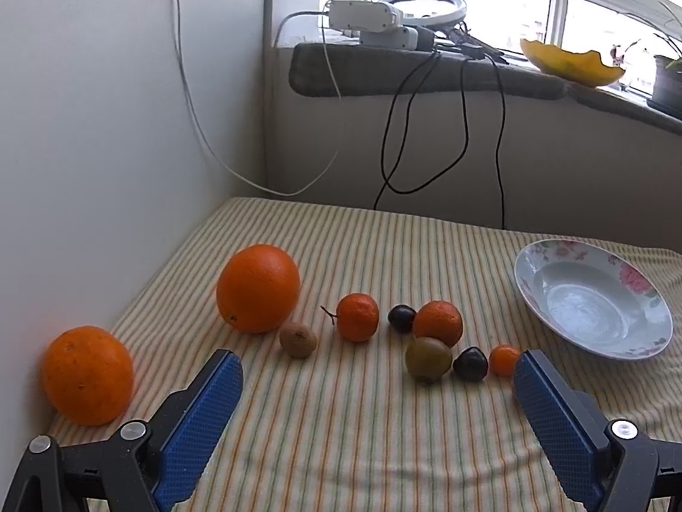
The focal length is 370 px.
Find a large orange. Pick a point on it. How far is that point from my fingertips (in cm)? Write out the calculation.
Where the fingertips would meet: pixel (377, 347), depth: about 13.1 cm
Large orange: pixel (259, 283), depth: about 25.9 cm
Forward = object depth - fingertip depth = 25.9 - 13.1 = 12.8 cm
Right of the fingertips: about -8.6 cm
Down from the fingertips: about -1.1 cm
Straight-line distance = sqrt(forward^2 + right^2 + down^2) = sqrt(12.8^2 + (-8.6)^2 + (-1.1)^2) = 15.5 cm
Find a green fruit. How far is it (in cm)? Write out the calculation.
Pixel: (426, 354)
Opposite edges: (405, 359), (452, 359)
Span in pixels = 452 - 405 = 47 px
Physical span: about 3.3 cm
Distance = focal length * physical span / span in pixels = 370 * 3.3 / 47 = 26.0 cm
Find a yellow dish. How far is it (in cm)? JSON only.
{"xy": [584, 69], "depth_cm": 45.5}
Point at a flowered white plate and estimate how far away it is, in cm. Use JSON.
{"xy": [581, 289], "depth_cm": 34.6}
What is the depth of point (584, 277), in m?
0.357
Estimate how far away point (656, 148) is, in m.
0.491
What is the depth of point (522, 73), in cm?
47.4
